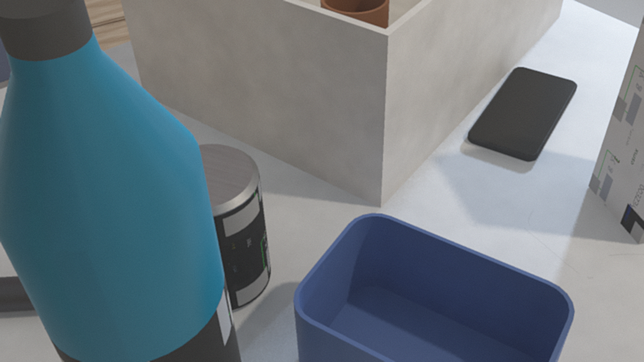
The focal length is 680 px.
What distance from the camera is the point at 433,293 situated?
0.490 metres

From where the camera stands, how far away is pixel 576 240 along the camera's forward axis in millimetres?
555

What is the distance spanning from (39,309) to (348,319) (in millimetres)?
258

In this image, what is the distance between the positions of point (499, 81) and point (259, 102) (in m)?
0.274

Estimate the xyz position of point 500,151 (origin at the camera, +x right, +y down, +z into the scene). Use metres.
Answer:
(0.167, -0.028, 0.635)

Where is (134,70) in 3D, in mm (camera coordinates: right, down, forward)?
(-210, -124, 761)

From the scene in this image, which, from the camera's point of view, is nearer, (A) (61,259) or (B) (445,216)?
(A) (61,259)

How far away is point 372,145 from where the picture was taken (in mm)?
549

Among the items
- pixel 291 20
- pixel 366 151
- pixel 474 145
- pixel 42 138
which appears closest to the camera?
pixel 42 138

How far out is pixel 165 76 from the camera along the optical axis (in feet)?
2.224

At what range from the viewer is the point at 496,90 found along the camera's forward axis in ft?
2.341

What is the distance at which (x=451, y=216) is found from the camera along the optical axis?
579 mm

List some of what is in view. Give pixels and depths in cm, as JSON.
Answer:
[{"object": "phone", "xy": [522, 113], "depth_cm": 66.9}]

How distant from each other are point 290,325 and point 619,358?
0.234 m

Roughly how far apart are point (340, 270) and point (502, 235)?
0.162 metres

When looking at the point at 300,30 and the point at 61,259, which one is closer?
the point at 61,259

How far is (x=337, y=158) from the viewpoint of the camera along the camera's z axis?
58.6cm

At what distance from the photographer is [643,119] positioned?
1.675 feet
